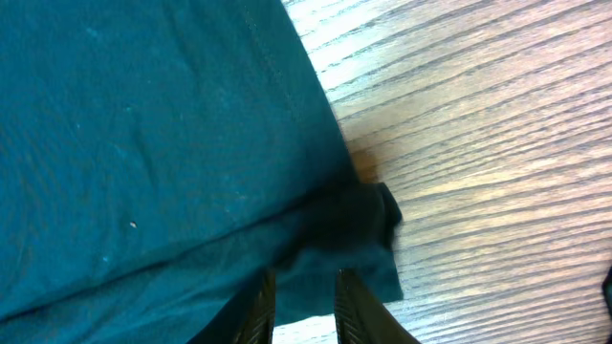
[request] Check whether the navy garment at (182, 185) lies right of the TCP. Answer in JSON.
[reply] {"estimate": false}
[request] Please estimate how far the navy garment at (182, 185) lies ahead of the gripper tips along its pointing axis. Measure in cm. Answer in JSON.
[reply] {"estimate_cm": 8.9}
